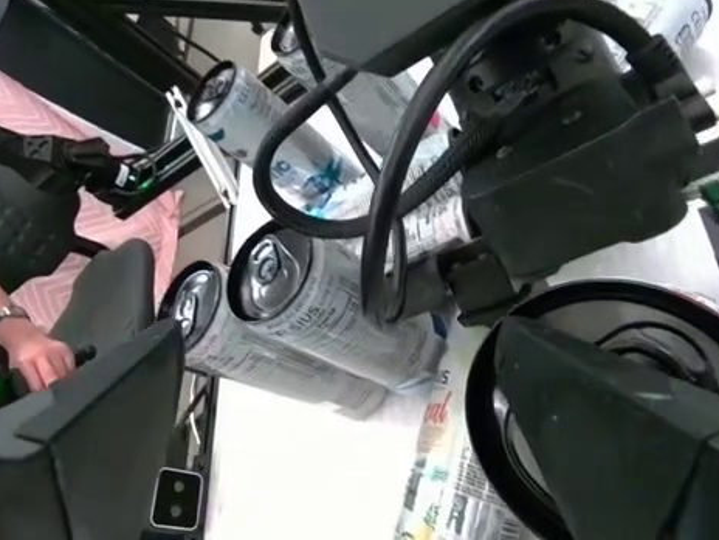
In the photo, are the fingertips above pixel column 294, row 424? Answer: yep
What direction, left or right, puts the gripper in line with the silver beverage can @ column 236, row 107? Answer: left
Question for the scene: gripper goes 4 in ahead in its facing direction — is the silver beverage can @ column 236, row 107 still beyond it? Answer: yep
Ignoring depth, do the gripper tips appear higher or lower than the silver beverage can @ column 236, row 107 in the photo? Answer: lower
